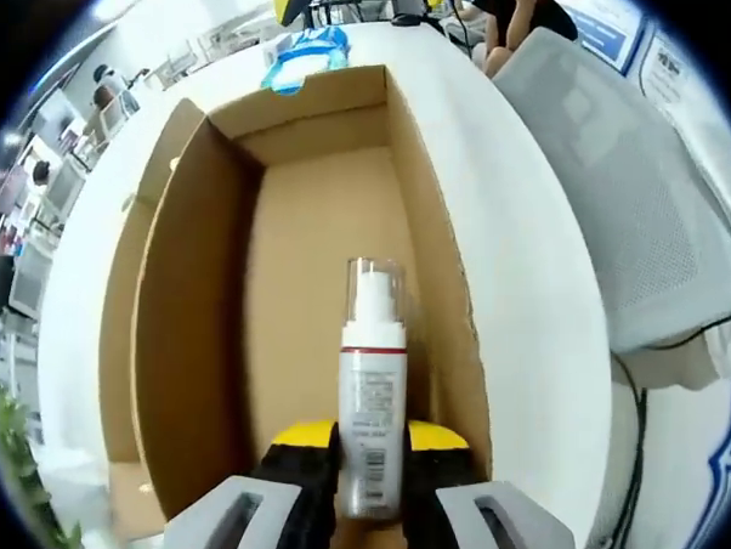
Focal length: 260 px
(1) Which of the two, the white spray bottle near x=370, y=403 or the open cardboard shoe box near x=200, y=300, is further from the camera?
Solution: That's the open cardboard shoe box.
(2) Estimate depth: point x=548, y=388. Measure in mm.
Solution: That's 142 millimeters.
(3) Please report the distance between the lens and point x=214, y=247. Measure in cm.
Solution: Estimated at 17 centimeters.
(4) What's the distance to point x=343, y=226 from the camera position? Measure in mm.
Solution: About 198 millimeters.
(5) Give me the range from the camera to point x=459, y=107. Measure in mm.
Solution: Close to 259 millimeters.
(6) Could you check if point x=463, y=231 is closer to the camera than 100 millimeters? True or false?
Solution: False
